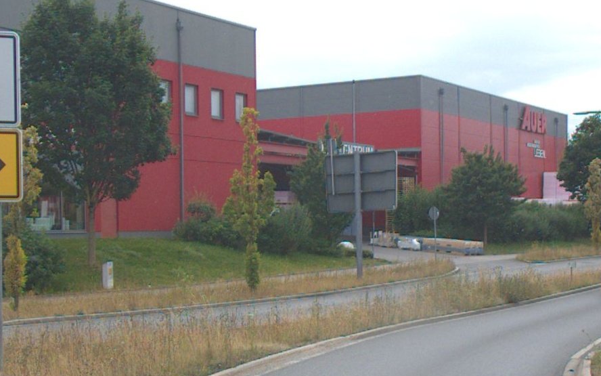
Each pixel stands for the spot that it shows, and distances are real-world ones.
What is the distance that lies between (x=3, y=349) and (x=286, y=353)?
4.48 meters

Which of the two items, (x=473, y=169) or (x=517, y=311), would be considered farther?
(x=473, y=169)

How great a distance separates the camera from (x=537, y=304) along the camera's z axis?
3223cm

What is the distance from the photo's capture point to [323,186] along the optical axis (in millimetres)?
55713

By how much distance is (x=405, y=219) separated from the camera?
73.9 metres

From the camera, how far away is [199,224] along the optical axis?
5158 cm

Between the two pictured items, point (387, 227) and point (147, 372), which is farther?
point (387, 227)

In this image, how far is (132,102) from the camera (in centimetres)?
3968

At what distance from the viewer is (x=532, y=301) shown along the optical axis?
33.5 m

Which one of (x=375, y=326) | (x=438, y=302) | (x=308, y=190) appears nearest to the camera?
(x=375, y=326)

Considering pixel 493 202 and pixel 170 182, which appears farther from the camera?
pixel 493 202

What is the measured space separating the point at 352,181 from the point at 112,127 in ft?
35.6

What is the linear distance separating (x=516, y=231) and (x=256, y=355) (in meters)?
60.6

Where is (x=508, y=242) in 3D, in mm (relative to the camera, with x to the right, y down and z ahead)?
(14227, 3538, 74707)

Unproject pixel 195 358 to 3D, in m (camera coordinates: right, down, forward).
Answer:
(-1.40, 2.17, 14.54)

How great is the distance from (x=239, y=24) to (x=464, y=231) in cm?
2228

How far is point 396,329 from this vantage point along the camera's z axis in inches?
904

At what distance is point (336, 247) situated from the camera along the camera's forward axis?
5705cm

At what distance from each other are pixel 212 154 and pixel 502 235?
85.5 ft

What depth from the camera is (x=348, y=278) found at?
4450 centimetres

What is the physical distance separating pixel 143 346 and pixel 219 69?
4379 centimetres

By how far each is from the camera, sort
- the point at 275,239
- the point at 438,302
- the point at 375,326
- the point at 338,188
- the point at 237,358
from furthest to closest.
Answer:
the point at 275,239, the point at 338,188, the point at 438,302, the point at 375,326, the point at 237,358

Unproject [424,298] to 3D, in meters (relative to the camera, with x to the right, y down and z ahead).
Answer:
(3.29, 2.78, 28.85)
